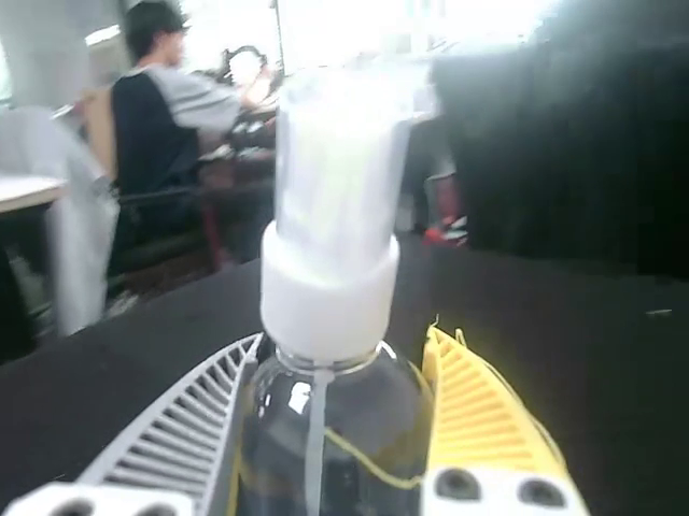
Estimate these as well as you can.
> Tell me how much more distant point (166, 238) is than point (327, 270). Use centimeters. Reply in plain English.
Around 141.9 centimetres deeper.
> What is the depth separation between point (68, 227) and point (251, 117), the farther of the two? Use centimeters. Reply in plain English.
44.1 centimetres.
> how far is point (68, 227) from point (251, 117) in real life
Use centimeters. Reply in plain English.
My estimate is 71.0 centimetres.
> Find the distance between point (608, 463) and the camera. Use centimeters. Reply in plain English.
Approximately 21.8 centimetres.
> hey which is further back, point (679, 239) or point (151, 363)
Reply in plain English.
My answer is point (679, 239).
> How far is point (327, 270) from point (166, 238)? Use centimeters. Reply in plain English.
~150.9 centimetres
